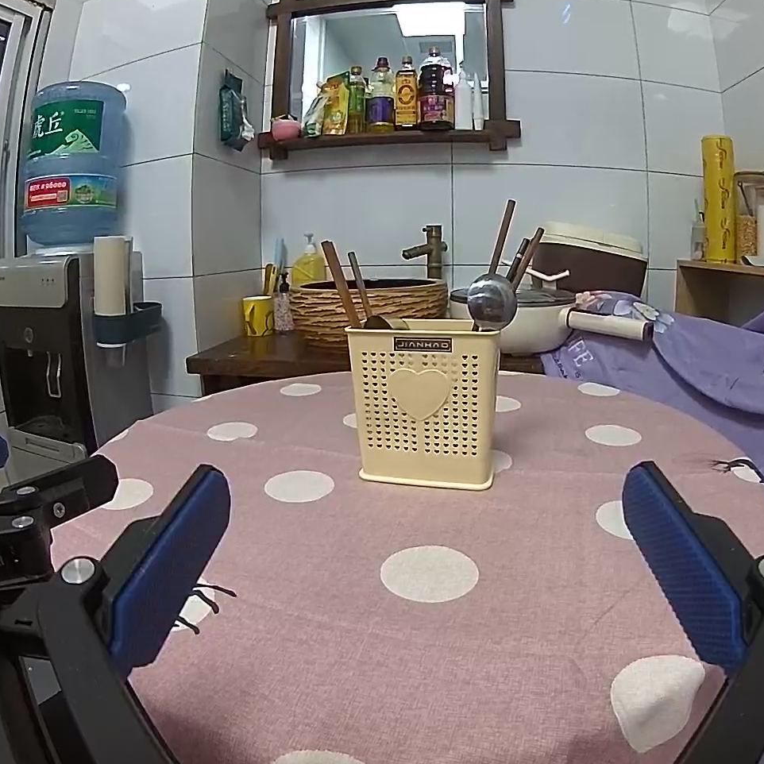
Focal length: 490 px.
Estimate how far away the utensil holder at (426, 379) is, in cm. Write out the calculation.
Real size ≈ 13.2 cm
Edge pixels: (355, 402), (494, 405)
Size in pixels = √((494 - 355)² + (405 - 402)²) = 139 px
Distance = focal length × real size / size in pixels = 490 × 13.2 / 139 = 46.5 cm
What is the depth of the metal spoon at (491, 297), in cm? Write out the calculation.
Real size ≈ 4.9 cm
Edge pixels: (491, 274), (491, 329)
Size in pixels = 329 - 274 = 55 px
Distance = focal length × real size / size in pixels = 490 × 4.9 / 55 = 43.7 cm
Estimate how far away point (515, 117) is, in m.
1.335
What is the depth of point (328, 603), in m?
0.284
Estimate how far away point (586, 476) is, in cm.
45.9
